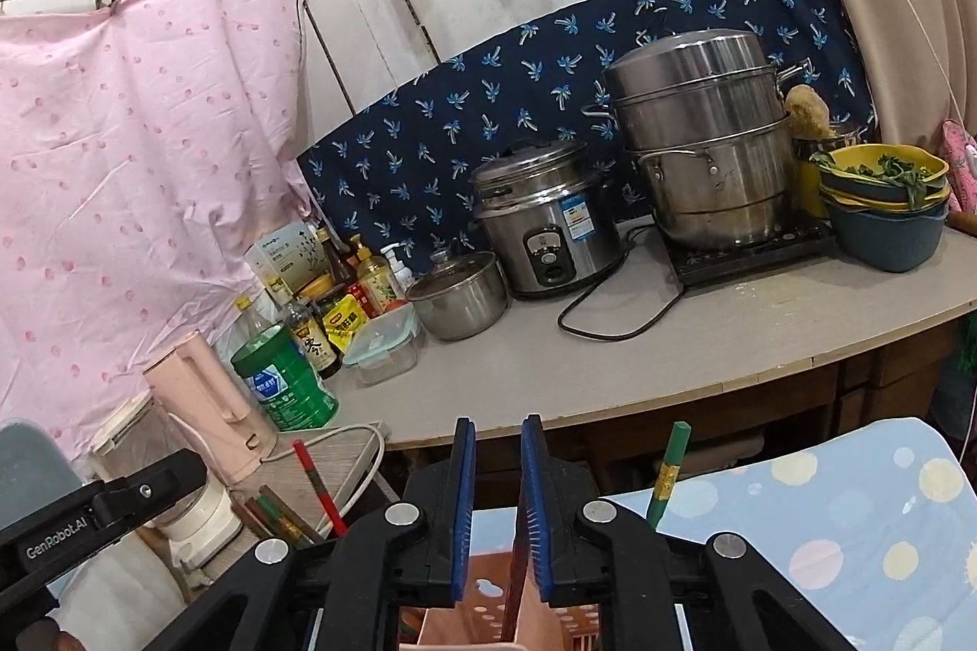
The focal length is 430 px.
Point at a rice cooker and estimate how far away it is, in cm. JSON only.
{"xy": [545, 214], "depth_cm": 69.3}
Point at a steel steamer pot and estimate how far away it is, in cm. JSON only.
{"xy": [697, 103], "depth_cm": 46.5}
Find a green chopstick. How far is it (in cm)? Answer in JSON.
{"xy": [682, 434], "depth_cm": 17.8}
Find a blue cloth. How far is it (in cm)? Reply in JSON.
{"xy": [388, 174], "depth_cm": 102.2}
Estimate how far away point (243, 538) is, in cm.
44.5
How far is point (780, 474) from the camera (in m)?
0.315
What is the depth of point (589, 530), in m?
0.072
